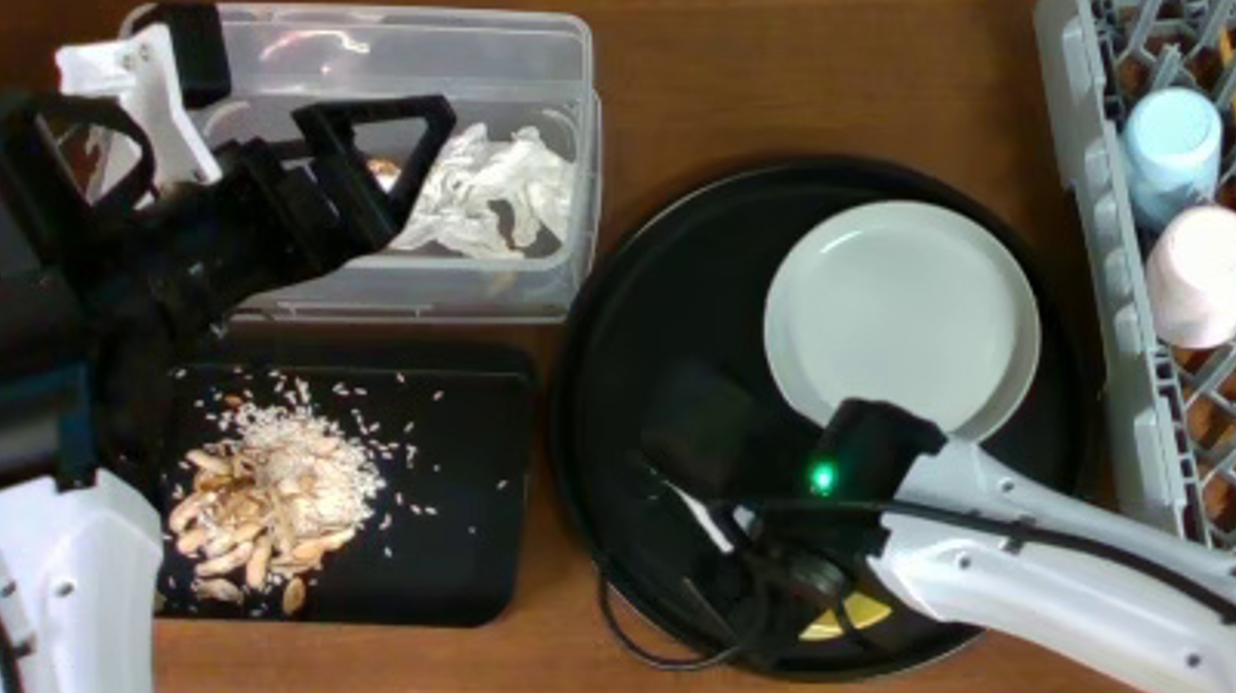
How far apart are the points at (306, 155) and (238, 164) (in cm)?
11.8
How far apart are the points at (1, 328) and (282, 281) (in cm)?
12.5
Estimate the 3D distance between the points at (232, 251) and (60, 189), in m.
0.078
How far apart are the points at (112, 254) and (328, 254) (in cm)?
8.4
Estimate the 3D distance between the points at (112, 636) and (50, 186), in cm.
17.9
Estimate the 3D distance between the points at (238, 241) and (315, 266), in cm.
3.5
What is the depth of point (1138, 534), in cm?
49.9
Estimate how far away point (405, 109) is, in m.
0.639
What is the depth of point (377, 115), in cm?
62.4
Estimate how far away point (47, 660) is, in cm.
44.3
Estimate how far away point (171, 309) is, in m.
0.583
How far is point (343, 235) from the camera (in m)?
0.617
